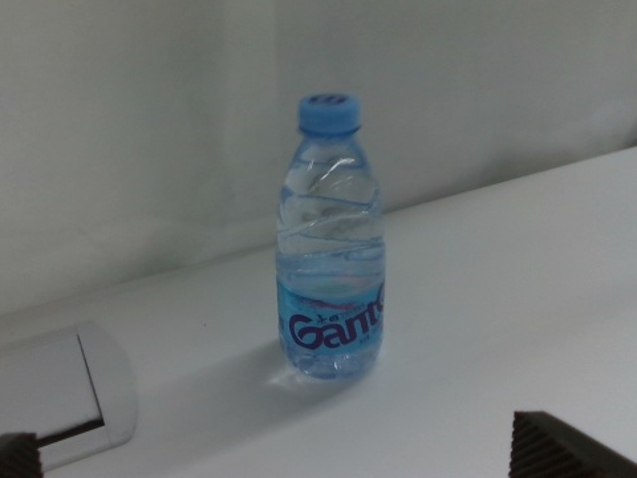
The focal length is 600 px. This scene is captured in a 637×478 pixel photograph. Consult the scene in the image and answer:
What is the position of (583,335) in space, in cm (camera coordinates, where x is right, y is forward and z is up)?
(16.6, 38.4, -6.1)

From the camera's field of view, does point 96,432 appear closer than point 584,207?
Yes

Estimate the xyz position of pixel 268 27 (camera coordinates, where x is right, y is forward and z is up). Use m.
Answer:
(-0.036, 0.435, 0.153)

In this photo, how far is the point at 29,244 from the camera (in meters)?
0.43

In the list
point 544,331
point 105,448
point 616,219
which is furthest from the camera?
point 616,219

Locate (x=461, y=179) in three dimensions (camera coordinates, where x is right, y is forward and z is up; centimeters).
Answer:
(14.5, 61.6, 6.0)

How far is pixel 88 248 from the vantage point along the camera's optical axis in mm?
453

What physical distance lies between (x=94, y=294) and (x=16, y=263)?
60 millimetres

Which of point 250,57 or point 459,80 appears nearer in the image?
point 250,57

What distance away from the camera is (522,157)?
2.122 feet

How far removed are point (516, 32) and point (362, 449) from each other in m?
0.41

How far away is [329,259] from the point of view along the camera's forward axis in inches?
12.98

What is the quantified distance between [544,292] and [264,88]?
25.3 centimetres

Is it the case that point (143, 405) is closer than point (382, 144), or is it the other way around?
point (143, 405)

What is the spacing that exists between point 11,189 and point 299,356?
226 millimetres

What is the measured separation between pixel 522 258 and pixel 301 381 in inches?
8.30

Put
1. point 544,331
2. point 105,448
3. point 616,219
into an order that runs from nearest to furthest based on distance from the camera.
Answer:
point 105,448
point 544,331
point 616,219

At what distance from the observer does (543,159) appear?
0.67m

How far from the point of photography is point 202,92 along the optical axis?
0.44 metres

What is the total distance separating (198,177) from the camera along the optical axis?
0.47 meters

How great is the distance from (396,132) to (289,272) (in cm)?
24.7

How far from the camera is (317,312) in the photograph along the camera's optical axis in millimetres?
339

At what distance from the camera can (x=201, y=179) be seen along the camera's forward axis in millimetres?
473
